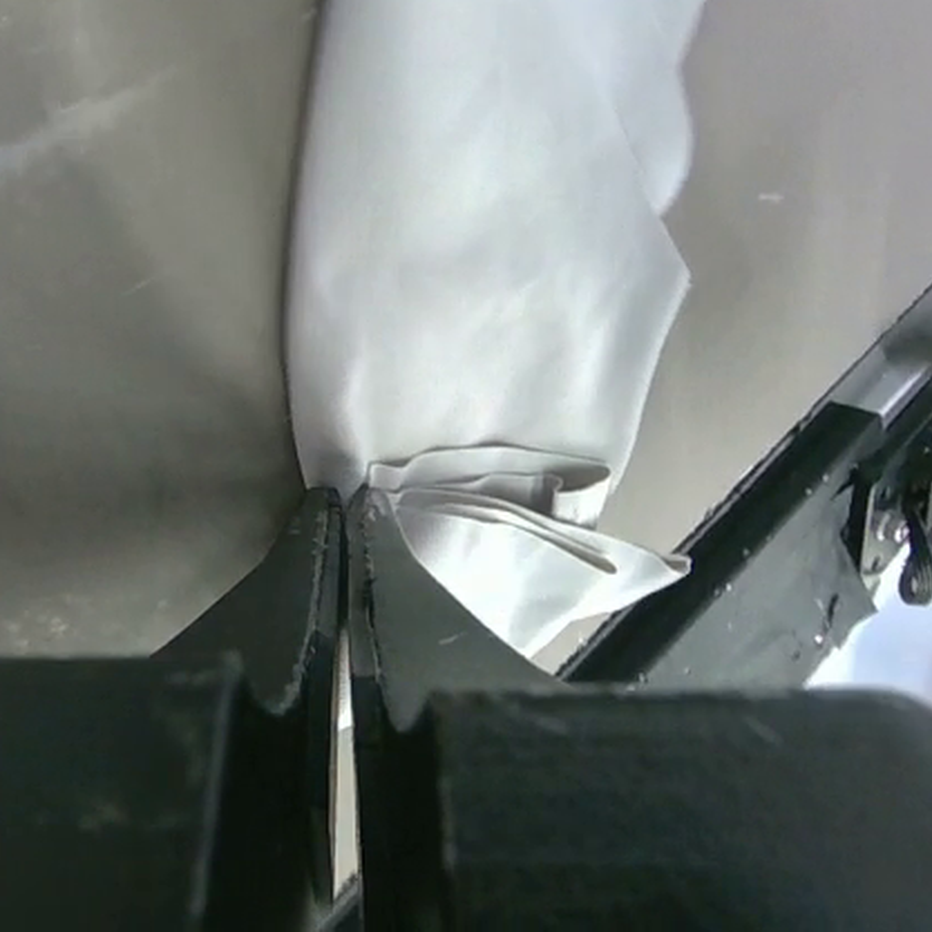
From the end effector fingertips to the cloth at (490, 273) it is 4.9 cm.
